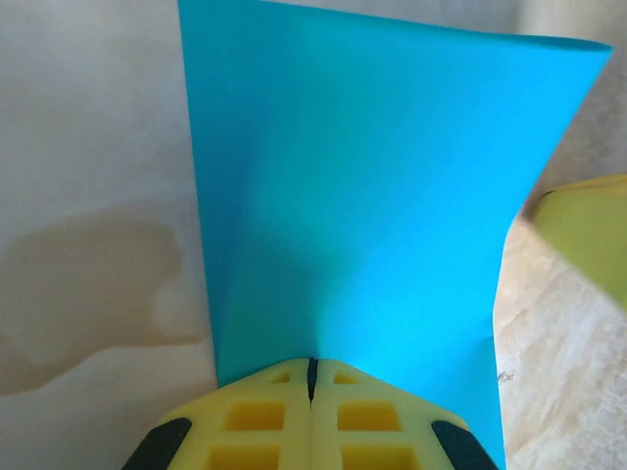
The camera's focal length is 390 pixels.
the sheet @ (x=362, y=187) distance from viewpoint - 2.9 inches
the point at (x=248, y=395) distance from viewpoint - 2.9 inches
the point at (x=357, y=160) distance from viewpoint - 2.8 inches
the point at (x=478, y=449) distance from viewpoint - 2.2 inches
